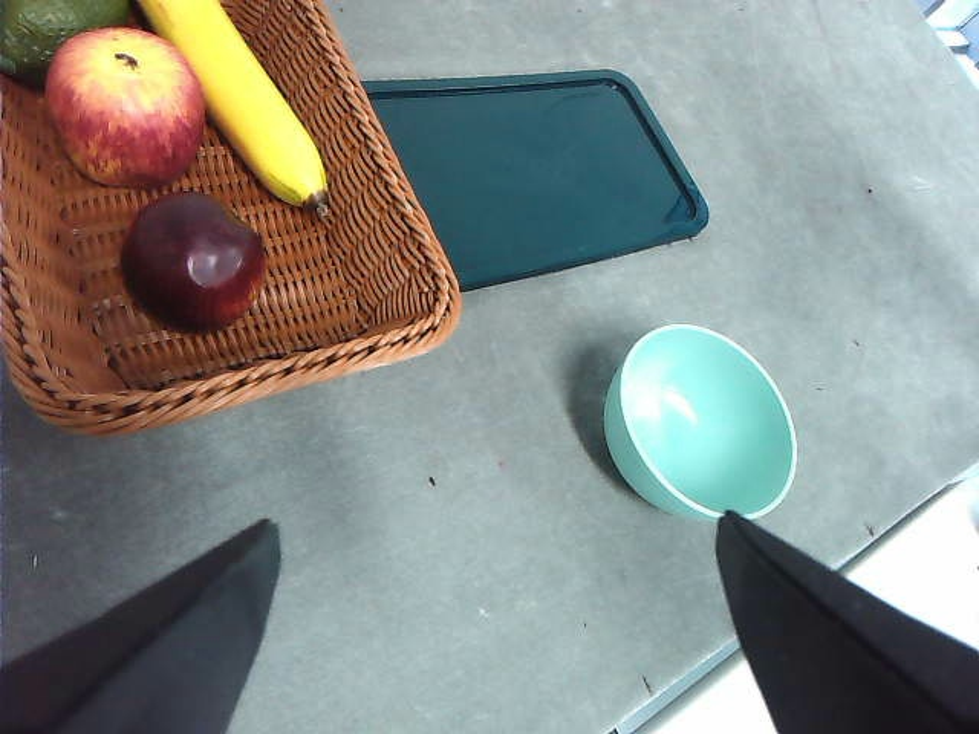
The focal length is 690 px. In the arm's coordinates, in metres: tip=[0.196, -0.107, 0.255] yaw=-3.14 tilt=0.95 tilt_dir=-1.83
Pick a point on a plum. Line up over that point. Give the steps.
Plum: pixel (195, 262)
Where the gripper would land: (326, 692)
Error right in the image ≈ -0.088 m
Error up in the image ≈ 0.160 m
Image right, in the arm's axes = (cos(yaw), sin(yaw)) = (cos(-3.14), sin(-3.14)) = (-1.000, -0.002)
Image up, in the arm's axes = (-sin(yaw), cos(yaw)) = (0.002, -1.000)
Move = error right × image right + error up × image up = -0.088 × (-1.000, -0.002) + 0.160 × (0.002, -1.000) = (0.088, -0.160) m
New position = tip + move = (0.196, -0.107) + (0.088, -0.160) = (0.284, -0.267) m
Length of the move = √(0.088² + (-0.160)²) = 0.183 m
Lined up to begin with (within 0.02 m)? 0.183 ≥ 0.02, so no
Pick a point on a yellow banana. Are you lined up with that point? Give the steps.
Yellow banana: pixel (237, 94)
Where the gripper would land: (326, 692)
Error right in the image ≈ -0.092 m
Error up in the image ≈ 0.283 m
Image right, in the arm's axes = (cos(yaw), sin(yaw)) = (cos(-3.14), sin(-3.14)) = (-1.000, -0.002)
Image up, in the arm's axes = (-sin(yaw), cos(yaw)) = (0.002, -1.000)
Move = error right × image right + error up × image up = -0.092 × (-1.000, -0.002) + 0.283 × (0.002, -1.000) = (0.093, -0.283) m
New position = tip + move = (0.196, -0.107) + (0.093, -0.283) = (0.289, -0.390) m
Length of the move = √(0.093² + (-0.283)²) = 0.298 m
Lined up (within 0.02 m)? 0.298 ≥ 0.02, so no
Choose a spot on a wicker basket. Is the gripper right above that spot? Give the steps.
Wicker basket: pixel (358, 292)
Where the gripper would land: (326, 692)
Error right in the image ≈ -0.012 m (measured parallel to the ground, though from here the point appears right of the landing spot)
Error up in the image ≈ 0.204 m
Image right, in the arm's axes = (cos(yaw), sin(yaw)) = (cos(-3.14), sin(-3.14)) = (-1.000, -0.002)
Image up, in the arm's axes = (-sin(yaw), cos(yaw)) = (0.002, -1.000)
Move = error right × image right + error up × image up = -0.012 × (-1.000, -0.002) + 0.204 × (0.002, -1.000) = (0.012, -0.204) m
New position = tip + move = (0.196, -0.107) + (0.012, -0.204) = (0.208, -0.311) m
Length of the move = √(0.012² + (-0.204)²) = 0.204 m
Lined up (within 0.02 m)? 0.204 ≥ 0.02, so no
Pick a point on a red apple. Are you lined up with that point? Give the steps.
Red apple: pixel (123, 103)
Where the gripper would land: (326, 692)
Error right in the image ≈ -0.133 m
Error up in the image ≈ 0.231 m
Image right, in the arm's axes = (cos(yaw), sin(yaw)) = (cos(-3.14), sin(-3.14)) = (-1.000, -0.002)
Image up, in the arm's axes = (-sin(yaw), cos(yaw)) = (0.002, -1.000)
Move = error right × image right + error up × image up = -0.133 × (-1.000, -0.002) + 0.231 × (0.002, -1.000) = (0.133, -0.231) m
New position = tip + move = (0.196, -0.107) + (0.133, -0.231) = (0.329, -0.338) m
Length of the move = √(0.133² + (-0.231)²) = 0.267 m
Lined up (within 0.02 m)? 0.267 ≥ 0.02, so no
